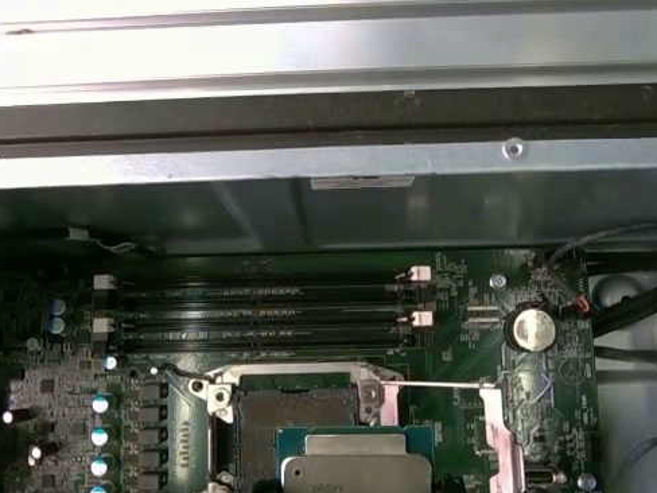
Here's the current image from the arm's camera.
Input: Answer this for the image: point (x=26, y=236) closer to the camera than point (x=135, y=117)?
Output: No.
Input: From this vantage point, how far off is point (x=203, y=302)?
Output: 258 millimeters.
Input: In this image, is point (x=646, y=80) over 100 millimeters away from the camera?
Output: Yes.
Input: What distance separates point (x=143, y=354) from the camera?
Output: 254 millimeters.
Input: At what distance from the camera does point (x=362, y=140) appear?
Output: 116 millimeters.
Input: Is point (x=190, y=107) at less than 70 millimeters from the camera?
Output: No.
